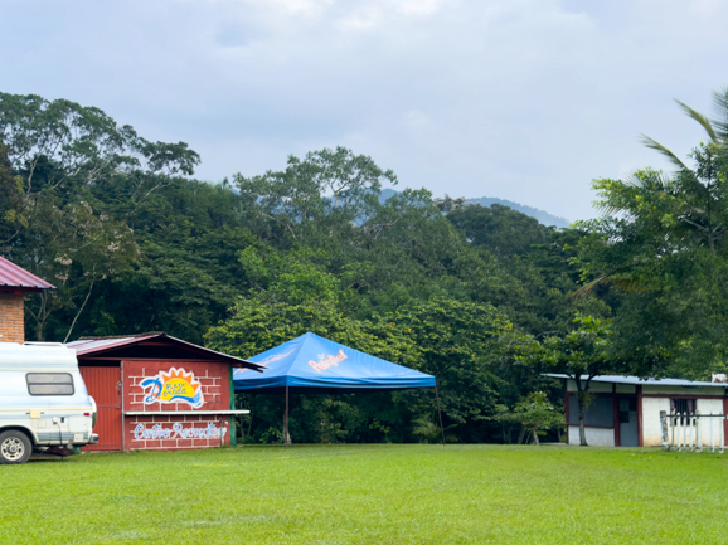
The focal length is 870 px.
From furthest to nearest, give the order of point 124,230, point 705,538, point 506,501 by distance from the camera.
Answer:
point 124,230 > point 506,501 > point 705,538

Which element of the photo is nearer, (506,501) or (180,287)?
(506,501)

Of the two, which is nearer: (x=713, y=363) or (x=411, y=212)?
(x=713, y=363)

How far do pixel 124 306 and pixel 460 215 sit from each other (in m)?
27.1

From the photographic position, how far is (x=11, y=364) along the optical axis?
14530 mm

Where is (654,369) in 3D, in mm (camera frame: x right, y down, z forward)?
(7926, 2688, 24207)

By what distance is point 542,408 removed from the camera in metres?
28.1

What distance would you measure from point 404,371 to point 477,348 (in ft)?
33.5

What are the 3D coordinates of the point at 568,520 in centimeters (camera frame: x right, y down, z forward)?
(174, 211, 736)

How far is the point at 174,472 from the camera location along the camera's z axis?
12.0 meters

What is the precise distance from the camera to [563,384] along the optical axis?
31.7 metres

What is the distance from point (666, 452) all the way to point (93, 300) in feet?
82.5

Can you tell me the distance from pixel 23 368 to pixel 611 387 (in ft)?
70.3

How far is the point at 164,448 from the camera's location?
18660 millimetres

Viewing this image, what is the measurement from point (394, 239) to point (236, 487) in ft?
124

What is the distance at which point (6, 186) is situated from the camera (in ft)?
108

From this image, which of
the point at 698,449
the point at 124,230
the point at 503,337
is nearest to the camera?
the point at 698,449

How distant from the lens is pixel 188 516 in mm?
7408

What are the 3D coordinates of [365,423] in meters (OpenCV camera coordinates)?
(0.06, 5.57, 31.75)

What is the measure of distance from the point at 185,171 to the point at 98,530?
139ft

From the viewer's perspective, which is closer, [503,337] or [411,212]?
[503,337]

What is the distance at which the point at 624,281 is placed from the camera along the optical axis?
19668 mm

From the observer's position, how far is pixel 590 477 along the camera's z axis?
11675 mm
